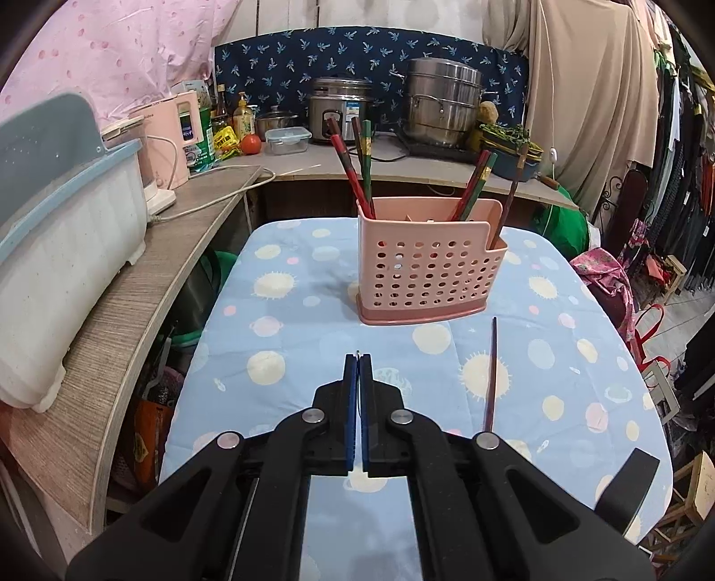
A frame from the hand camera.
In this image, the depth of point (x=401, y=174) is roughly 69.2 cm.
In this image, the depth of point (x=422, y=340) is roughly 33.1 cm.
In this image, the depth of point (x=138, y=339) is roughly 23.0 cm.
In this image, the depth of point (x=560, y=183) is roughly 114.0 cm.
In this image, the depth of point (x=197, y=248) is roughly 36.2 cm.
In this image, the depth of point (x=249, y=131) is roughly 89.8 cm.
